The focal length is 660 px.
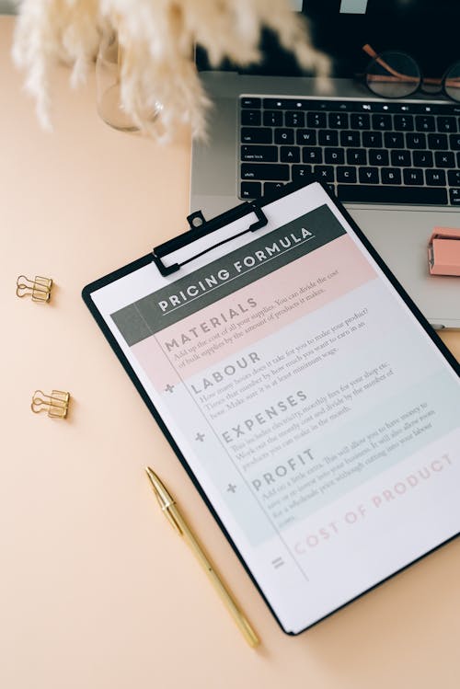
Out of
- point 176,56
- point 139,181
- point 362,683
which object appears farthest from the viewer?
point 139,181

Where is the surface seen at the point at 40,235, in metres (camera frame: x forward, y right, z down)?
(0.74, -0.21, -0.12)

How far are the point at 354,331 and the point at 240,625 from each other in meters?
0.31

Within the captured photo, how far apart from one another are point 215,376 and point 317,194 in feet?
0.76

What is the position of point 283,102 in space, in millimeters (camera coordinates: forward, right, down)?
(772, 63, -284)

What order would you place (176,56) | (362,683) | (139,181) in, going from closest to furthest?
(176,56) < (362,683) < (139,181)

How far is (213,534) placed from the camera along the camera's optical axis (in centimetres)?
65

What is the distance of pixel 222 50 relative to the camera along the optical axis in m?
0.50

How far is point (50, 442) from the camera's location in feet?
2.21

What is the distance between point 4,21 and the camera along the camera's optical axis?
2.66ft

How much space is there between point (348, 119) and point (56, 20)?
363 millimetres

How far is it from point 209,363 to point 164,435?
3.3 inches

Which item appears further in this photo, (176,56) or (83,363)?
(83,363)

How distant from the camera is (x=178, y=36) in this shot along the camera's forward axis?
51 cm

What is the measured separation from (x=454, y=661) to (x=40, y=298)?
1.80 ft

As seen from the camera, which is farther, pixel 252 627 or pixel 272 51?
pixel 272 51

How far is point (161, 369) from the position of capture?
66 centimetres

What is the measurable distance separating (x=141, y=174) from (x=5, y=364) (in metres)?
0.26

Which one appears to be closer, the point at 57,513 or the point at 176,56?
the point at 176,56

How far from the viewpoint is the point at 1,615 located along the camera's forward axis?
2.08 feet

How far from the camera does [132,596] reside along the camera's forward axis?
633mm

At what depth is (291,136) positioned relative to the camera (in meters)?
0.76

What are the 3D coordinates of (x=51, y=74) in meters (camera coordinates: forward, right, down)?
(0.57, -0.16, -0.23)
